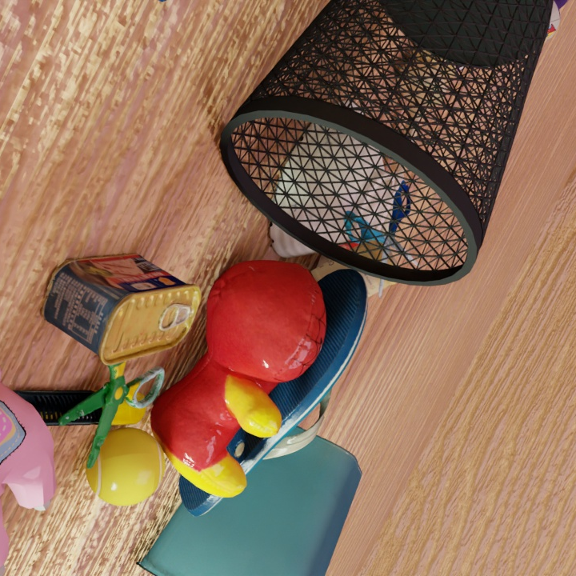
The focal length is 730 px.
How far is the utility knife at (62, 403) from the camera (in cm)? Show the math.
Opposite edges: (15, 392), (94, 392)
Real size parallel to the image plane ≈ 6.0 cm
Size in the image = 94 − 15 = 79 px
Distance from the camera = focal length × real size ÷ size in the image = 730 × 6.0 ÷ 79 = 55.4 cm
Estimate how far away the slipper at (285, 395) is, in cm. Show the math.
Opposite edges: (360, 275), (193, 515)
Real size parallel to the image plane ≈ 28.7 cm
Size in the image = √((360 − 193)² + (515 − 275)²) = 292 px
Distance from the camera = focal length × real size ÷ size in the image = 730 × 28.7 ÷ 292 = 71.8 cm
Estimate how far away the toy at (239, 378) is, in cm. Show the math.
Opposite edges: (297, 264), (188, 481)
Real size parallel to the image plane ≈ 22.1 cm
Size in the image = √((297 − 188)² + (481 − 264)²) = 243 px
Distance from the camera = focal length × real size ÷ size in the image = 730 × 22.1 ÷ 243 = 66.4 cm
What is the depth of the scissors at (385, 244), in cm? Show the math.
Opposite edges: (344, 212), (382, 292)
Real size parallel to the image plane ≈ 8.9 cm
Size in the image = √((382 − 344)² + (292 − 212)²) = 89 px
Distance from the camera = focal length × real size ÷ size in the image = 730 × 8.9 ÷ 89 = 73.0 cm
